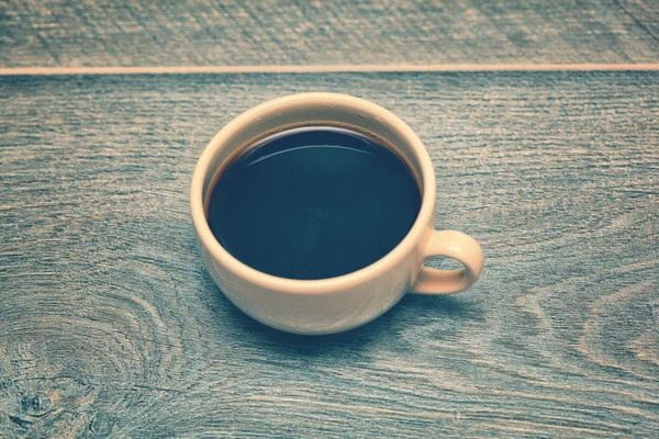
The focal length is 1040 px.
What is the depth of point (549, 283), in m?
0.42
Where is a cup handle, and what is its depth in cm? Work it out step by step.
Pixel: (450, 277)
Edges: (424, 293), (472, 238)
Size in the image = √((472 − 424)² + (293 − 238)²) = 73 px
Real size ≈ 2.7 cm
Distance from the camera = focal length × real size / size in the image = 1040 × 2.7 / 73 = 38.5 cm
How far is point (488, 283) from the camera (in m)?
0.42
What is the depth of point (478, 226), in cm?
43.3
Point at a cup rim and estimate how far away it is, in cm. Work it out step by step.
Pixel: (328, 281)
Edges: (190, 211), (434, 182)
Size in the image = √((434 − 190)² + (211 − 182)²) = 246 px
Real size ≈ 8.9 cm
Distance from the camera = focal length × real size / size in the image = 1040 × 8.9 / 246 = 37.6 cm
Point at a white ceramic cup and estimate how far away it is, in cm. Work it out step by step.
Pixel: (350, 286)
Edges: (203, 153), (458, 291)
Size in the image = √((458 − 203)² + (291 − 153)²) = 290 px
Real size ≈ 10.6 cm
Distance from the camera = focal length × real size / size in the image = 1040 × 10.6 / 290 = 38.0 cm
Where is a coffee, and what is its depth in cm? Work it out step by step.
Pixel: (313, 203)
Edges: (208, 214), (419, 192)
Size in the image = √((419 − 208)² + (214 − 192)²) = 212 px
Real size ≈ 8.3 cm
Distance from the camera = focal length × real size / size in the image = 1040 × 8.3 / 212 = 40.7 cm
